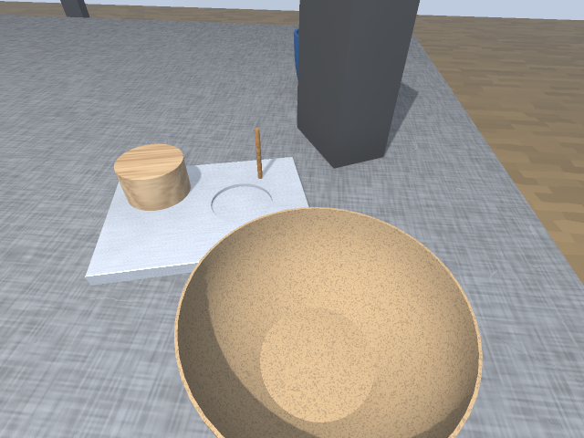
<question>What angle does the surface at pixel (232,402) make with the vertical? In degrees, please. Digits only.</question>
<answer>39</answer>
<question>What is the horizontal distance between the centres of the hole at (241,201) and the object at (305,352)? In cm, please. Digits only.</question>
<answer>13.8</answer>
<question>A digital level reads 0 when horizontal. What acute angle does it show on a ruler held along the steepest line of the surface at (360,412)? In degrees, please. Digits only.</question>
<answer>36</answer>
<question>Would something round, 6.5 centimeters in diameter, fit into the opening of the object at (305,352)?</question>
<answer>Yes</answer>
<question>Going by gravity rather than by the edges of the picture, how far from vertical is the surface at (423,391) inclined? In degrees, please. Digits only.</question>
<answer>36</answer>
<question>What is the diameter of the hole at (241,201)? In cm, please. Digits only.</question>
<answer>5.0</answer>
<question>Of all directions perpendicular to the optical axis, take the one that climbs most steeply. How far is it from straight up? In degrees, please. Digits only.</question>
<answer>43</answer>
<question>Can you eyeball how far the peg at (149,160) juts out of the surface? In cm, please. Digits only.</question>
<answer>3.0</answer>
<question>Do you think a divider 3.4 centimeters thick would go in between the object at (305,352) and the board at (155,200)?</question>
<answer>No</answer>
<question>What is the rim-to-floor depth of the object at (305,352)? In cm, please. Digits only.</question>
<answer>5.5</answer>
